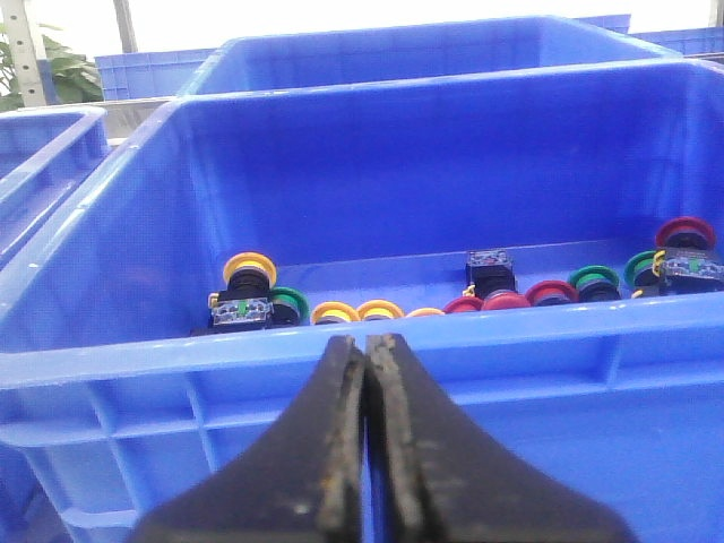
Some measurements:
Operator: Estimate how far the surface at [596, 404] lies from the blue bin near [487, 353] in the physical scene.
Robot: I get 4.5 cm.
Operator: Taking 90 cm as the threshold, is the surface at [167, 130] beyond it from the camera? Return a boolean.
Robot: False
Operator: The blue bin near [487, 353] or the surface at [660, 101], which one's closer?
Robot: I'd say the blue bin near [487, 353].
Operator: The surface at [140, 239] — depth?
Robot: It's about 32.5 cm away.
Operator: For this image, determine the depth of the surface at [565, 53].
Robot: I'd say 65.0 cm.
Operator: What depth would a depth sensor at the camera report for the surface at [644, 149]?
Robot: The depth is 46.3 cm.
Operator: I'd like the distance from the camera to the surface at [596, 404].
Robot: Depth: 18.4 cm.
